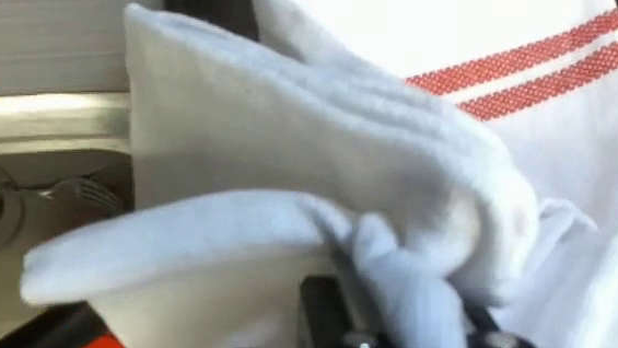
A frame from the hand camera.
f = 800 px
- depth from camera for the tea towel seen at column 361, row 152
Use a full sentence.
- The tea towel seen at column 361, row 152 lies at roughly 167 mm from the camera.
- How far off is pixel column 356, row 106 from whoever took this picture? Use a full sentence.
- The camera depth at pixel column 356, row 106 is 168 mm.
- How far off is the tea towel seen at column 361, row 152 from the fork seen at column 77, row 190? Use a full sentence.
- distance from the fork seen at column 77, row 190 to the tea towel seen at column 361, row 152 is roughly 488 mm
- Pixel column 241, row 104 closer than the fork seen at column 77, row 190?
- yep
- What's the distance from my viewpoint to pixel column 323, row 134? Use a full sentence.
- The distance between the lens and pixel column 323, row 134 is 170 mm.
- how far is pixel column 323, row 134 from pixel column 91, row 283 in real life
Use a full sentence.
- Pixel column 91, row 283 and pixel column 323, row 134 are 61 mm apart.
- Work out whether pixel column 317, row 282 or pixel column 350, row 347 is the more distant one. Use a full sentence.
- Looking at pixel column 317, row 282 and pixel column 350, row 347, the one further back is pixel column 317, row 282.
